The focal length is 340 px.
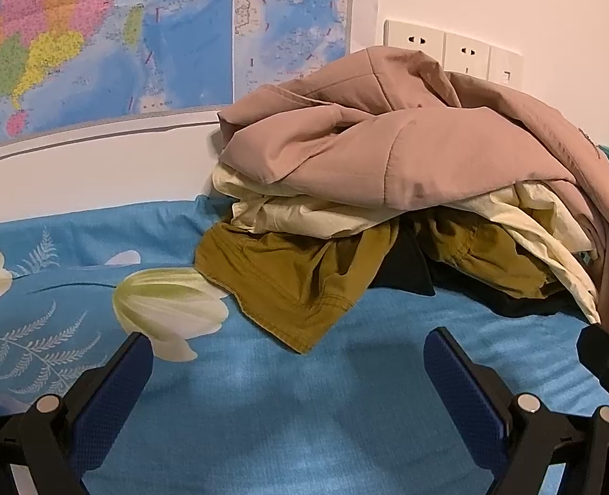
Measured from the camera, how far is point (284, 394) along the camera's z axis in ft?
0.757

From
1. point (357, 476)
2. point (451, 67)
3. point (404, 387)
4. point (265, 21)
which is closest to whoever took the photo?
point (357, 476)

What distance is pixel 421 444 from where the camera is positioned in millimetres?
197

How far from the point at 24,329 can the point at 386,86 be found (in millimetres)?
416

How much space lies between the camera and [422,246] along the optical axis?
301mm

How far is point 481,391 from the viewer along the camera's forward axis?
73mm

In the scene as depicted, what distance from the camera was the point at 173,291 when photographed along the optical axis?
306mm

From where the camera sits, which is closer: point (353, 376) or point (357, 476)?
point (357, 476)

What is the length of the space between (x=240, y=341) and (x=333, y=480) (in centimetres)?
13.7

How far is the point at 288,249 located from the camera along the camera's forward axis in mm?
326

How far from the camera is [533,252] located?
0.254 meters

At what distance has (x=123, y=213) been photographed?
36.3 cm

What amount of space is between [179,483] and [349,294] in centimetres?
18.9

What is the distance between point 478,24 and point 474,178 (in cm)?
27.6

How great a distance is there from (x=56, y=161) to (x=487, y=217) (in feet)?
1.513

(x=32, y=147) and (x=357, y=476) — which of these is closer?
(x=357, y=476)

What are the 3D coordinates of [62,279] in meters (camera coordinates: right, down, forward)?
(-0.273, 0.038, 0.308)

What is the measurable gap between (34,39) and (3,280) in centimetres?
29.3

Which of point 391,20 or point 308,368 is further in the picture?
point 391,20

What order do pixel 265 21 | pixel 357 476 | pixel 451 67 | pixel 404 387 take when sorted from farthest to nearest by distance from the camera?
pixel 451 67 > pixel 265 21 > pixel 404 387 > pixel 357 476

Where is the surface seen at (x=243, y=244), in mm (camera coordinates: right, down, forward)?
(-61, -3, 331)

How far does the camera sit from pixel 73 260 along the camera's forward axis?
0.357 m

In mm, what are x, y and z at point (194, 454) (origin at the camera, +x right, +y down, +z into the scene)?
(-71, 138, 183)
